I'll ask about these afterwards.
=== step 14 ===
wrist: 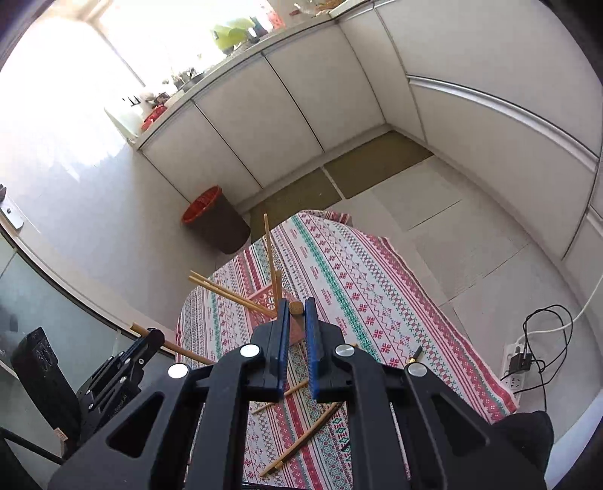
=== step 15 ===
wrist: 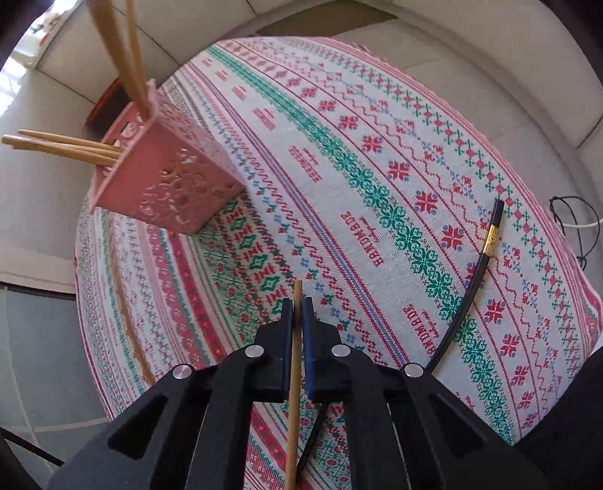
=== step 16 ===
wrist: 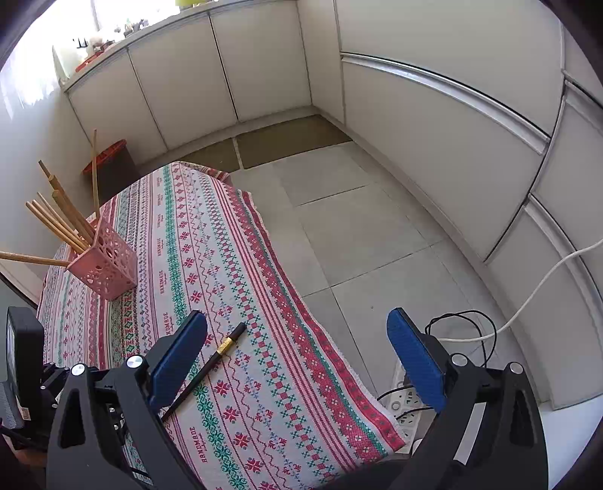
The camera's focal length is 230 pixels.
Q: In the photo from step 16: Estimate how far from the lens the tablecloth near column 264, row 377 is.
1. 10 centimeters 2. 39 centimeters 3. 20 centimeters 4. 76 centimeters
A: 3
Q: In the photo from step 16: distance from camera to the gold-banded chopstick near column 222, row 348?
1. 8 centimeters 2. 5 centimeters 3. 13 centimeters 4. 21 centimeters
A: 4
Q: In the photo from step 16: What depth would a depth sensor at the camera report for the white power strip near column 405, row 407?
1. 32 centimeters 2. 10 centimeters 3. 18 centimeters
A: 1
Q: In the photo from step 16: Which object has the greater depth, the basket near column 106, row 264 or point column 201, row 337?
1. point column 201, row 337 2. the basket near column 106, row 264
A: 2
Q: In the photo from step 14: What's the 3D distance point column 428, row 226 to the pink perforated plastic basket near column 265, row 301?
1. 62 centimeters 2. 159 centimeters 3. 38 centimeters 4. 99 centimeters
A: 1
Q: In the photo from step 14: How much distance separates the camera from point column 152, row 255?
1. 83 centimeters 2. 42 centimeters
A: 1
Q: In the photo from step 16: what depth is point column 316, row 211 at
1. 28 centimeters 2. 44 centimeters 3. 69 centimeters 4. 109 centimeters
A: 3
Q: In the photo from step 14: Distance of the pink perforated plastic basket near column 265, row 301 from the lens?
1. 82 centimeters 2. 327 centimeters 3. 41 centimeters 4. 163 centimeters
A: 3
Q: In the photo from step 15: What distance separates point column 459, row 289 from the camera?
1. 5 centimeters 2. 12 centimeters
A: 2
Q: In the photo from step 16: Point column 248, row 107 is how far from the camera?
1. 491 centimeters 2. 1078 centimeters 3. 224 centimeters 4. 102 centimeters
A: 4
